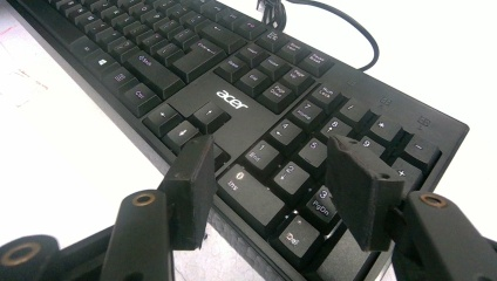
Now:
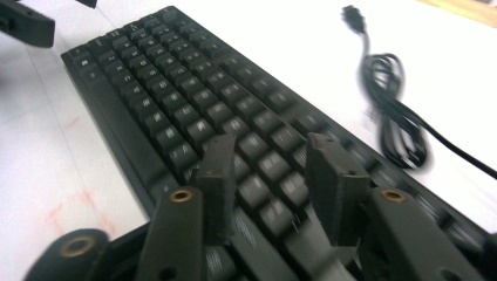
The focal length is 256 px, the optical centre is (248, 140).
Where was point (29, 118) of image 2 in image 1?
out of view
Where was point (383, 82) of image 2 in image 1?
out of view
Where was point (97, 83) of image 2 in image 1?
out of view
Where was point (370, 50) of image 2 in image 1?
out of view
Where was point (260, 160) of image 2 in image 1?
[160, 25]
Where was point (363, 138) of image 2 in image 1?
hidden
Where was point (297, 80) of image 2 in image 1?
out of view
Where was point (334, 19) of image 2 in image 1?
out of view
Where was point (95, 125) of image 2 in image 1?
[28, 31]
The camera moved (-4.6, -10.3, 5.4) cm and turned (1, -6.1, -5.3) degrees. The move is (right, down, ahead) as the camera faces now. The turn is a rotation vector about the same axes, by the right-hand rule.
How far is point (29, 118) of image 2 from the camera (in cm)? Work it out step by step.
Same point in image 1: out of view, so can't triangulate
Depth by eye ≈ 21.3 cm
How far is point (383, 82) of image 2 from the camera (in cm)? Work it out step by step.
Same point in image 1: out of view, so can't triangulate
Depth by eye ≈ 21.1 cm
